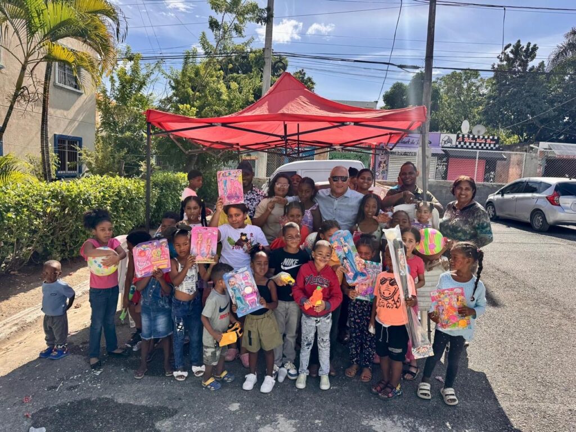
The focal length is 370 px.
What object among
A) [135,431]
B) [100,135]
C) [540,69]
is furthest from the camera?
[540,69]

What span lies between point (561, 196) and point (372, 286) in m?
9.71

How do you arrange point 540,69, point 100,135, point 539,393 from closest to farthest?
point 539,393 < point 100,135 < point 540,69

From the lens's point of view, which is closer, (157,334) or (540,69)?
(157,334)

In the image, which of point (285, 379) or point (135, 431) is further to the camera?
point (285, 379)

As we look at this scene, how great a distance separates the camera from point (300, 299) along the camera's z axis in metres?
3.22

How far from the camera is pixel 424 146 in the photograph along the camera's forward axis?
4402 mm

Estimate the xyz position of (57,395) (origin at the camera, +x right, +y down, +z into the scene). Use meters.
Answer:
(-1.88, 1.46, 3.04)

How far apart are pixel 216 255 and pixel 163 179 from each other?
23.1ft

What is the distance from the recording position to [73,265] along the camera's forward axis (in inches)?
245

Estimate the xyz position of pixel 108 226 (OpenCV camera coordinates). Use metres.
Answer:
(-1.67, 0.10, 3.47)

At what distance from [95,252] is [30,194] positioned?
253 cm

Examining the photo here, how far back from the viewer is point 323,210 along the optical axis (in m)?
4.29

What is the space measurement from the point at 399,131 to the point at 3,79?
10.1 m

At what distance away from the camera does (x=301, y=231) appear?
12.7ft

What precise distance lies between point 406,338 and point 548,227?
996 centimetres

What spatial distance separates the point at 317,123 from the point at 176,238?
3595 mm

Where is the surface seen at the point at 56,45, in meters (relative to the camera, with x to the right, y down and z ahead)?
(-4.36, -3.20, 7.04)

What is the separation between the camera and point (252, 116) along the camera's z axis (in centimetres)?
413

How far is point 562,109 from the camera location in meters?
26.3

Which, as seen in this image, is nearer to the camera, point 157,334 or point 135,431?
point 135,431

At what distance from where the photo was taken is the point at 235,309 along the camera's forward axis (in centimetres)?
320

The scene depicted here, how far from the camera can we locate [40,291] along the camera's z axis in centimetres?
508
